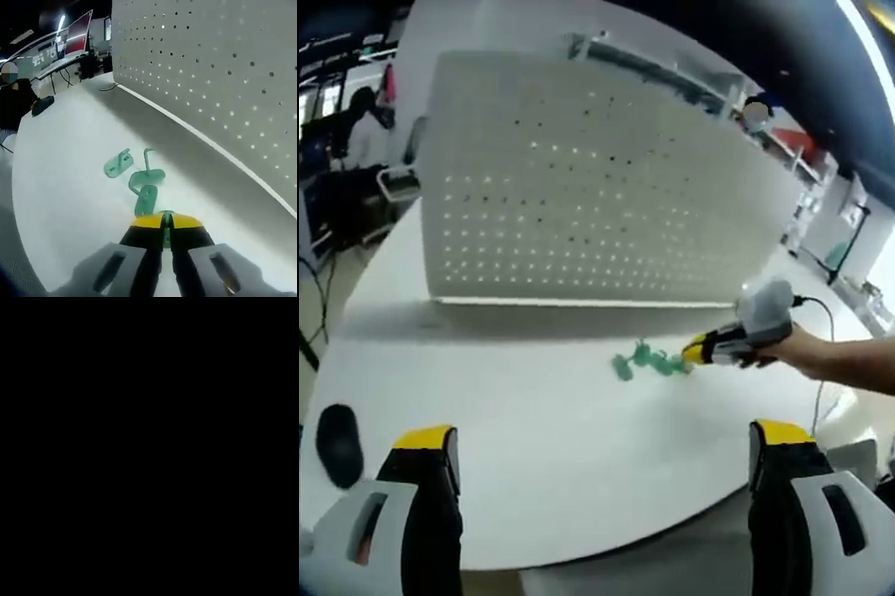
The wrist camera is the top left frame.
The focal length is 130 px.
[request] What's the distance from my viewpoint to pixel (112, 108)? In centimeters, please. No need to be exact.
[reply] Approx. 29 cm
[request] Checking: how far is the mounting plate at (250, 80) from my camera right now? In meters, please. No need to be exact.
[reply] Approx. 0.10 m
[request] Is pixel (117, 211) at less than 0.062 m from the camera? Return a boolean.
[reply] False
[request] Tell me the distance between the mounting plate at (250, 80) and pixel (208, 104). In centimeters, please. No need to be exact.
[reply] Approx. 8 cm
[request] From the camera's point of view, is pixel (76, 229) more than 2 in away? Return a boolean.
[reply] True
